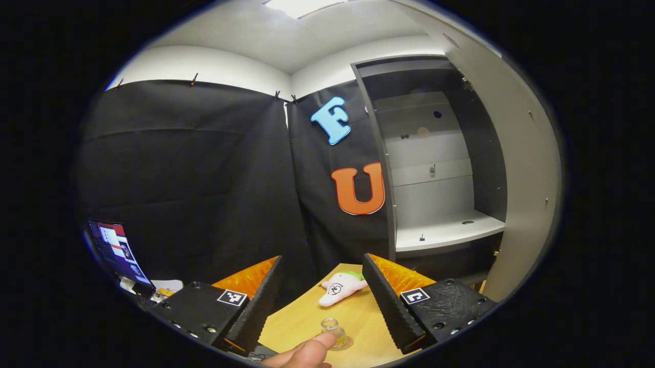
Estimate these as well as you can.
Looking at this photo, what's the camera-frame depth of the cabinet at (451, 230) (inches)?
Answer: 14.2
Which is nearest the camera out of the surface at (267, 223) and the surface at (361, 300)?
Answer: surface at (361, 300)
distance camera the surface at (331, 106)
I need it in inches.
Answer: 37.2
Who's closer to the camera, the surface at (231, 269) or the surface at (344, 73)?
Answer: surface at (231, 269)
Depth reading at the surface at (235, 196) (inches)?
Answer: 29.1
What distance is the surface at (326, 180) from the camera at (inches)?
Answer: 37.1
